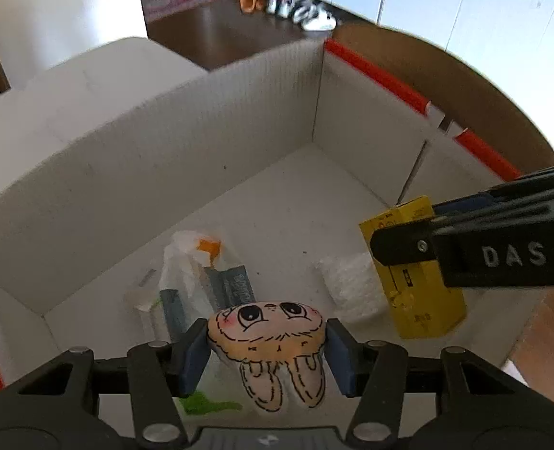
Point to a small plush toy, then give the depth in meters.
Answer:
(271,346), 0.124 meters

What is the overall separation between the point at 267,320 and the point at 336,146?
19.3 centimetres

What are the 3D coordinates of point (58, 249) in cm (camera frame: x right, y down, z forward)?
(-13.6, 1.4, 19.4)

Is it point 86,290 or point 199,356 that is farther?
point 86,290

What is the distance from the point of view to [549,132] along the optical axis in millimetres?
1298

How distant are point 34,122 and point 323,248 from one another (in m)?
0.367

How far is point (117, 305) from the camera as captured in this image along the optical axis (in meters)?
0.232

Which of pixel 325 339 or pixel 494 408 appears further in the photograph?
pixel 325 339

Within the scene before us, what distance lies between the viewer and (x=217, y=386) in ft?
0.552

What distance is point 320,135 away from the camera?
0.300 m

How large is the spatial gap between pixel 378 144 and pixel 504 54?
1.554 m

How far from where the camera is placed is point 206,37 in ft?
6.139

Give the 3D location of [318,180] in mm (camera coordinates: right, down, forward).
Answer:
(35, -37, 298)

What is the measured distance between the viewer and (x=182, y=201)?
0.254 m

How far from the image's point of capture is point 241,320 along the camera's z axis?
0.134 metres

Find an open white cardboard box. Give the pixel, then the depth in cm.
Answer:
(185, 147), 22.2 cm

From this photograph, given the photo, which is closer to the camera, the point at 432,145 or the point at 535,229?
the point at 535,229

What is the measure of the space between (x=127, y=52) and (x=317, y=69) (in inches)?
12.75

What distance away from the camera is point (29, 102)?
1.221ft

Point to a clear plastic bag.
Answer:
(350, 286)
